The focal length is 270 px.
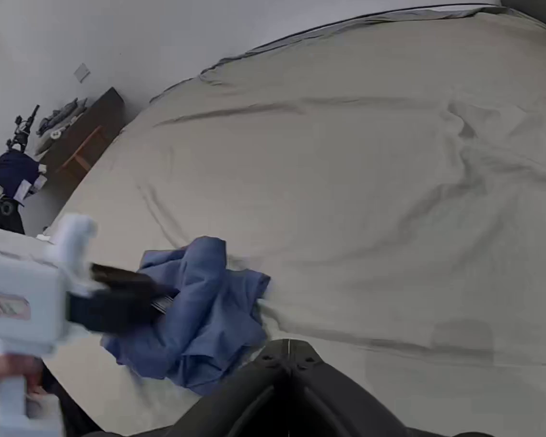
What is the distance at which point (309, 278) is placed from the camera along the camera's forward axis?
0.943 ft

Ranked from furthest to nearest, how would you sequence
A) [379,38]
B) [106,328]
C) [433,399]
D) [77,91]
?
[77,91] → [379,38] → [106,328] → [433,399]

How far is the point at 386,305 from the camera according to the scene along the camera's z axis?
0.761 feet

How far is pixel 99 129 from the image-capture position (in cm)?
151.0

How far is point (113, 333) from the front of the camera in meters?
0.20

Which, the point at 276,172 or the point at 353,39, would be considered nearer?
the point at 276,172

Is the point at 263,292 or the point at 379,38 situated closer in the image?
the point at 263,292

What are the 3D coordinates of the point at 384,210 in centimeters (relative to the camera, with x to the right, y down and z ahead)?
(12.8, -1.0, 29.9)

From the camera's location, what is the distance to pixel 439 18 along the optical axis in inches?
26.05

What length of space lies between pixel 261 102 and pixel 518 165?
1.872ft

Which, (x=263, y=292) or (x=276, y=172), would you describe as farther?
(x=276, y=172)

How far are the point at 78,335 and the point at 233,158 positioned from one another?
0.42 metres

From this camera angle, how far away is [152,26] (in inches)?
47.43

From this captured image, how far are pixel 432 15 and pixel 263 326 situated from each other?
1102 mm

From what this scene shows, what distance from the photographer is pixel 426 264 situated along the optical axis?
0.775ft

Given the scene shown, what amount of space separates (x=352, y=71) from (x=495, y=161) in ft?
1.40

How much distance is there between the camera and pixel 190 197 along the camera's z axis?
19.93 inches

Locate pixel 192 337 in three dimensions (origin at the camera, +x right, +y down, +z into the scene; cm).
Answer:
(-8.1, 11.6, 24.5)

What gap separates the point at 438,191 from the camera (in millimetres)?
279

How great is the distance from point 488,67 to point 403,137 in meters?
0.31

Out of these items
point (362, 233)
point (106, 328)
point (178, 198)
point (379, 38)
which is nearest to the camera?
point (106, 328)

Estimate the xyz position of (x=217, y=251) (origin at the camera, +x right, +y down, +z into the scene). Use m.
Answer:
(-0.060, 0.035, 0.289)

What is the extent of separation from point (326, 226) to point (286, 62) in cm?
73.6
